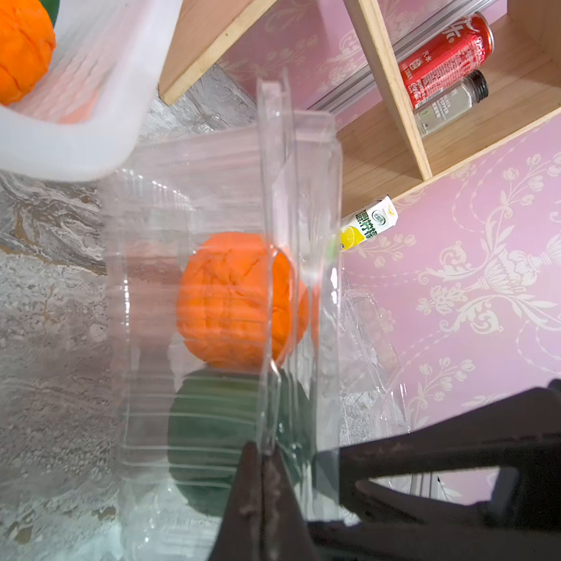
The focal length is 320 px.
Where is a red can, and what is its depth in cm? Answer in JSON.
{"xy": [458, 49], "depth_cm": 41.6}
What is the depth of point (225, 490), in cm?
10.9
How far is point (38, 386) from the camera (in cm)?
14.6
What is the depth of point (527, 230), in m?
0.593
